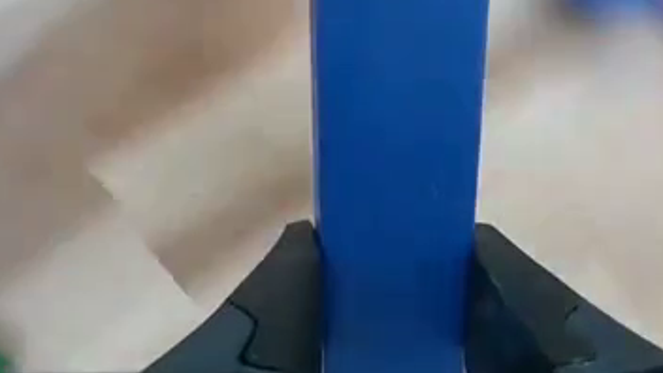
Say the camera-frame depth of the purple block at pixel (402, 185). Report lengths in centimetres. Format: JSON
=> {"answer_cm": 8.7}
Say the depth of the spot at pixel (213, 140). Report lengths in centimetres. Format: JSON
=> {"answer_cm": 16.5}
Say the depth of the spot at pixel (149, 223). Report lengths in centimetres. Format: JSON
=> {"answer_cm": 16.7}
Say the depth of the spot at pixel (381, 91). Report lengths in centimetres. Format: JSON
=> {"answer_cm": 8.3}
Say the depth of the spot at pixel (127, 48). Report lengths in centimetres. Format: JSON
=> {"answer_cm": 15.4}
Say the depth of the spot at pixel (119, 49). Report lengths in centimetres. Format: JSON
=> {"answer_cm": 15.3}
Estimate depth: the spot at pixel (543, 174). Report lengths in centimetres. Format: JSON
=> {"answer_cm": 19.2}
